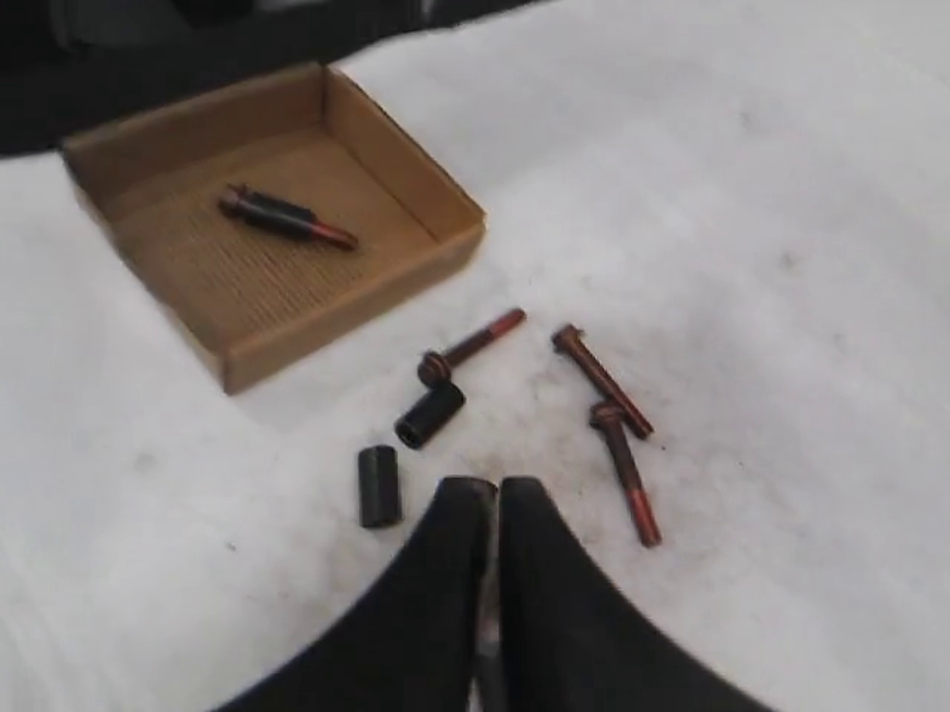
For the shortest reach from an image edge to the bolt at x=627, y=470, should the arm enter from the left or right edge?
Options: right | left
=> right
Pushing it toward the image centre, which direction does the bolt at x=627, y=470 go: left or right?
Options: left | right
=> left
